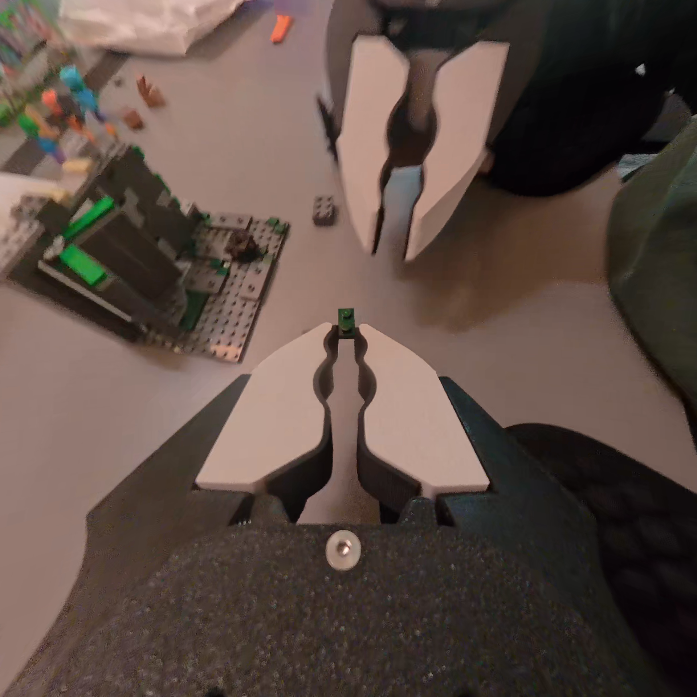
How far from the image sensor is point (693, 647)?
112mm

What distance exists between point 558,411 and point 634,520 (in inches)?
2.22

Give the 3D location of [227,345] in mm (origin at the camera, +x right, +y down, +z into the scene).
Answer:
(-83, -2, 201)

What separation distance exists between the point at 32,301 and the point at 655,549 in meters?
0.421

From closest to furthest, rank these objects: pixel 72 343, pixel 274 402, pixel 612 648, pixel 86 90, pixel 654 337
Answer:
pixel 612 648, pixel 274 402, pixel 654 337, pixel 72 343, pixel 86 90

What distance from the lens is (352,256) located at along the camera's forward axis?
0.747 feet

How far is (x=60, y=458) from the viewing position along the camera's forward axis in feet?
0.597

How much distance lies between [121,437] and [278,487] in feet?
0.581

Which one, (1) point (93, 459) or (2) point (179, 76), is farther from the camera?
(2) point (179, 76)

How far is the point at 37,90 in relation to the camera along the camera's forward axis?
38.7 cm

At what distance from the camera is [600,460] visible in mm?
140

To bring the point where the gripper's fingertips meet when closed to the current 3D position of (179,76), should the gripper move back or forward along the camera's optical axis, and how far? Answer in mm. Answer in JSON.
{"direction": "forward", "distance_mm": 225}

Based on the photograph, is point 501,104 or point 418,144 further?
point 418,144

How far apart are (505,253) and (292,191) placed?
0.615 feet

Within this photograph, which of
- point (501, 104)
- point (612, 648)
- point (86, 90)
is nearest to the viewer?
point (612, 648)

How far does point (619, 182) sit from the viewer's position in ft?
0.766

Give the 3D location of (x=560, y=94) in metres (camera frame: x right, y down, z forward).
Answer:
(0.181, -0.217, 0.249)

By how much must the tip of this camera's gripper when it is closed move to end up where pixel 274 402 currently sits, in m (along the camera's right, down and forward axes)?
(-0.020, 0.025, -0.060)

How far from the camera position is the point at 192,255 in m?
0.235

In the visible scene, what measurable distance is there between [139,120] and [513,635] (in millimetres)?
480

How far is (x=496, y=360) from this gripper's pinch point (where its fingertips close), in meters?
0.104

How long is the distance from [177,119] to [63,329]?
26.5 centimetres

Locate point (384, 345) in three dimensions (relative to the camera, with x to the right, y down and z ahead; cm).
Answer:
(1.4, -0.1, 11.0)

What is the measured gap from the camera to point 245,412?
80 millimetres

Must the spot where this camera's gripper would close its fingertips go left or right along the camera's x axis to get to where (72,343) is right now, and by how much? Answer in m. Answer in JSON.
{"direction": "left", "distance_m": 0.203}

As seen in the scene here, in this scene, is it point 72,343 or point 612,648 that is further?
point 72,343

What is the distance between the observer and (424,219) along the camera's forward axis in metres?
0.138
